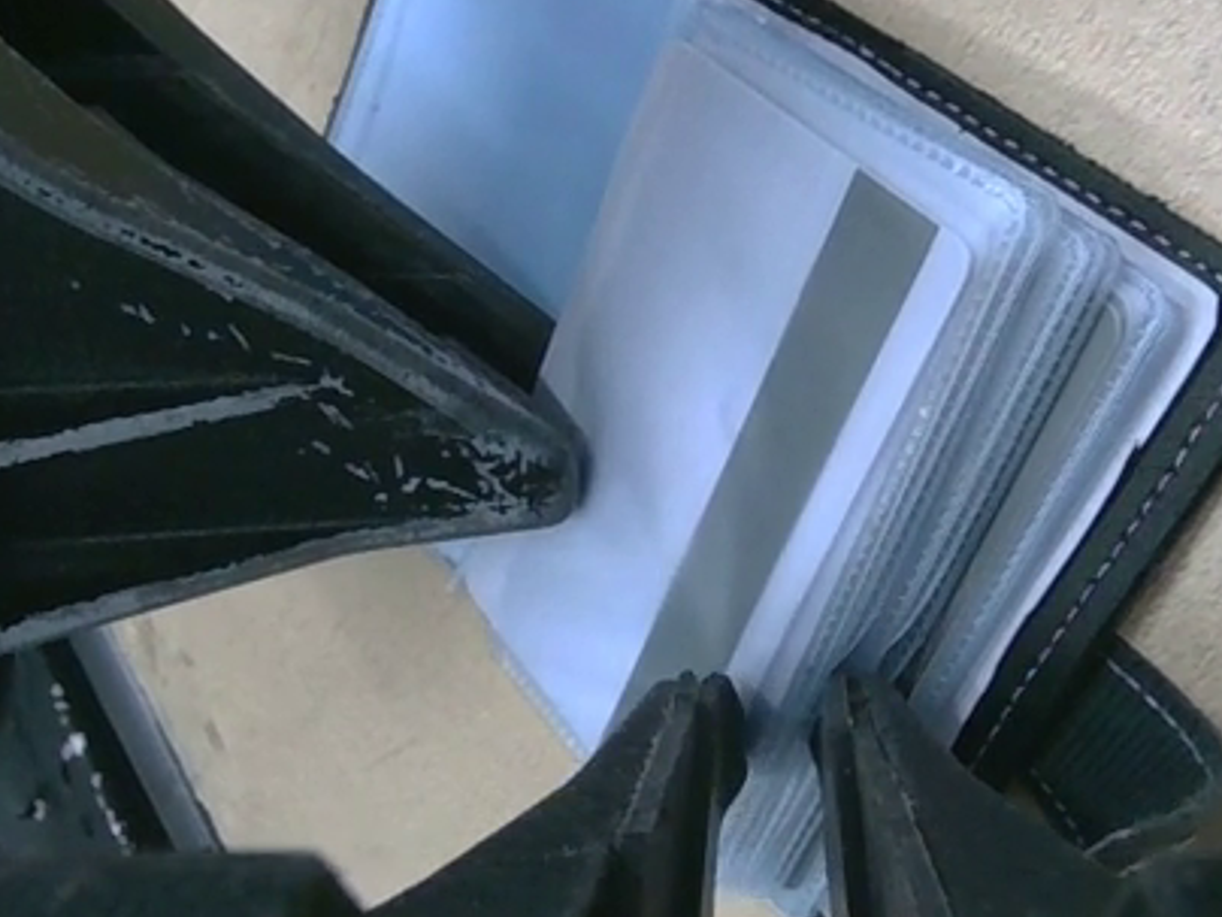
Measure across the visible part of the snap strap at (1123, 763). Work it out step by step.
Real size ~ 1.7 cm
Edge pixels: (1071, 718), (1196, 828)
Size in pixels = sqrt((1196 - 1071)**2 + (828 - 718)**2) = 167 px
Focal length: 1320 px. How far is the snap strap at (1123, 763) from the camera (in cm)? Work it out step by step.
Distance from the camera = focal length * real size / size in pixels = 1320 * 1.7 / 167 = 13.4 cm
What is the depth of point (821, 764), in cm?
14.2
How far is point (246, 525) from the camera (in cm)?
15.7
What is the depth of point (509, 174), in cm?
19.2
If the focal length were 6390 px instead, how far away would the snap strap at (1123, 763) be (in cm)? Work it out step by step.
Distance from the camera = focal length * real size / size in pixels = 6390 * 1.7 / 167 = 65.0 cm
